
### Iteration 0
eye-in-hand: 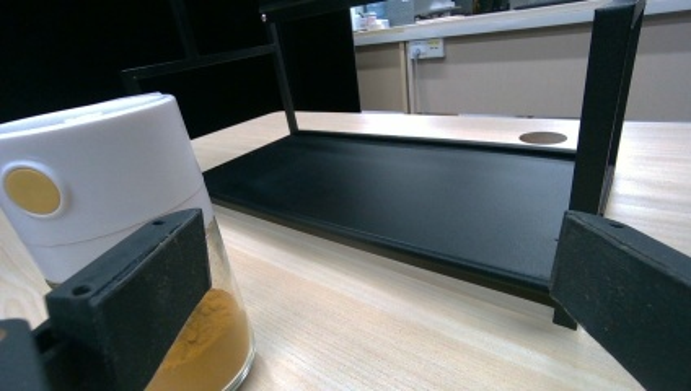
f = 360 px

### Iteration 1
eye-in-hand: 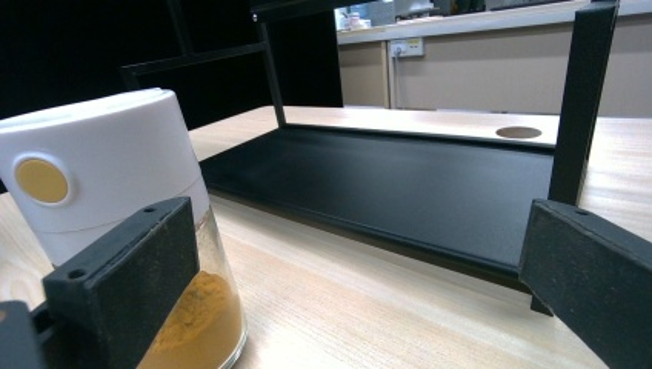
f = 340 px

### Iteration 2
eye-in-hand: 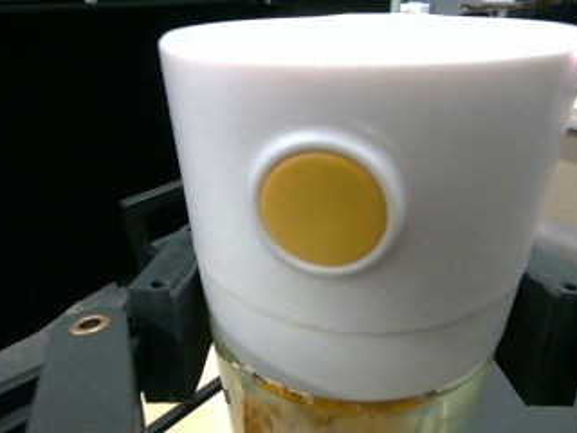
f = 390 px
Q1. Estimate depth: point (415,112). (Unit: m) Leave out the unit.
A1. 0.040

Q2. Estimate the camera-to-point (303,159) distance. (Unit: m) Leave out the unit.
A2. 0.044

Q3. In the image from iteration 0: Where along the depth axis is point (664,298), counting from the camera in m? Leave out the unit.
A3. 0.061

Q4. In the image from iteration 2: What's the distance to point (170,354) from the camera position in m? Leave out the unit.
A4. 0.075

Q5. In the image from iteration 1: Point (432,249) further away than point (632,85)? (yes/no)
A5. No

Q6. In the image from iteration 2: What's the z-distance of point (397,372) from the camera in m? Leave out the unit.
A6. 0.059

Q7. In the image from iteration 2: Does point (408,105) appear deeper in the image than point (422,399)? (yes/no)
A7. No

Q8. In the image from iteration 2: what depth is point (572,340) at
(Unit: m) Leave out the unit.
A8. 0.069

